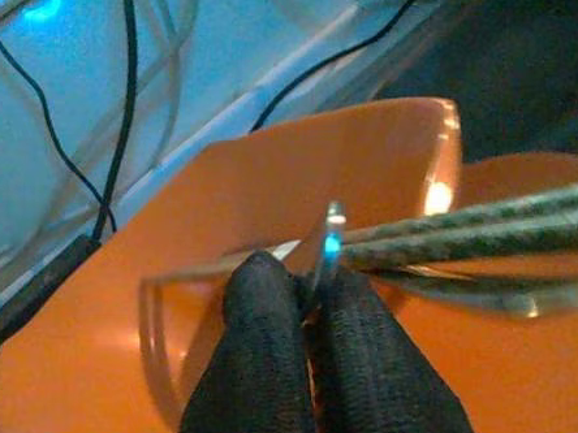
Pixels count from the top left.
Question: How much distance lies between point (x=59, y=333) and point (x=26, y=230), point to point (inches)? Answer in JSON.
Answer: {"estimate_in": 8.8}

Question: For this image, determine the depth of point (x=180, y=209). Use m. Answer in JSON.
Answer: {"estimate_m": 0.267}

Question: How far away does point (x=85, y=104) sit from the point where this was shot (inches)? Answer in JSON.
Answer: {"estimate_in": 16.2}

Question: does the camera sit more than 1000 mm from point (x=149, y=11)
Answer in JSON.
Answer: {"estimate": false}

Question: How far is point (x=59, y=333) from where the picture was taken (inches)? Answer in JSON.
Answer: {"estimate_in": 8.7}

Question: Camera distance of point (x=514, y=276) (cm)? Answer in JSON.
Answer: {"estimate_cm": 7.9}

